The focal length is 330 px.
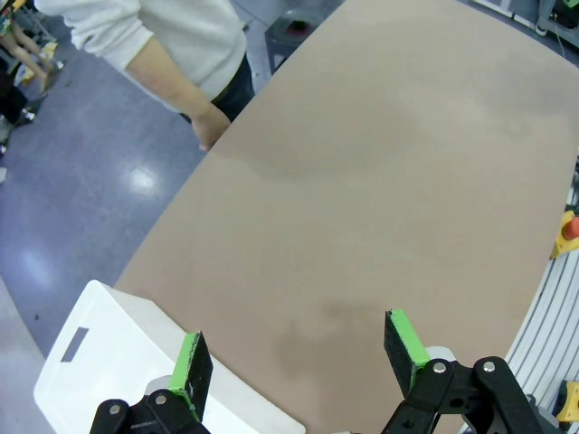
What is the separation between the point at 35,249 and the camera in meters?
1.84

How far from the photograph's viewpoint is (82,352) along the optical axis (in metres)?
0.42

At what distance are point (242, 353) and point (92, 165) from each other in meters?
2.01

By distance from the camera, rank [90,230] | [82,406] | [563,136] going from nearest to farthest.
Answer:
[82,406], [563,136], [90,230]

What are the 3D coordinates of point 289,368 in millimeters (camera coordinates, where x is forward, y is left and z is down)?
(444, 1, 211)

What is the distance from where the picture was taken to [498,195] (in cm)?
45.6

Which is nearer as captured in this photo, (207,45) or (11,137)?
(207,45)

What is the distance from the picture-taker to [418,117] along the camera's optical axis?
1.711 ft

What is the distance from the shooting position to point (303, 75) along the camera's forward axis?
0.59 meters

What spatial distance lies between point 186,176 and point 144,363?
1387mm

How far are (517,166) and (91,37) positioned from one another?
2.414 feet

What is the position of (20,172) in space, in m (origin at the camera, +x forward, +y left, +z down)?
(2.126, 2.318, -0.431)

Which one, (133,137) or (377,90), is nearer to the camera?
(377,90)

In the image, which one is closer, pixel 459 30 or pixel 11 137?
pixel 459 30

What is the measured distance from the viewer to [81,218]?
1.81 m

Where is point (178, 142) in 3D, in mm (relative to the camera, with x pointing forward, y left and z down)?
(1812, 650, -468)

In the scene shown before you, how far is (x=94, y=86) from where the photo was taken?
2.19 m

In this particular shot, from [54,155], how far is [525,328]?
285.5 cm

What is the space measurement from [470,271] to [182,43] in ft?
2.10

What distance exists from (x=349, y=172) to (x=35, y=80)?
12.400 feet

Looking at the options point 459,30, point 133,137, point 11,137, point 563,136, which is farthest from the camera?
point 11,137

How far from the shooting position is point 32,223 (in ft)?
6.28

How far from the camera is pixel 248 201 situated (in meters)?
0.53
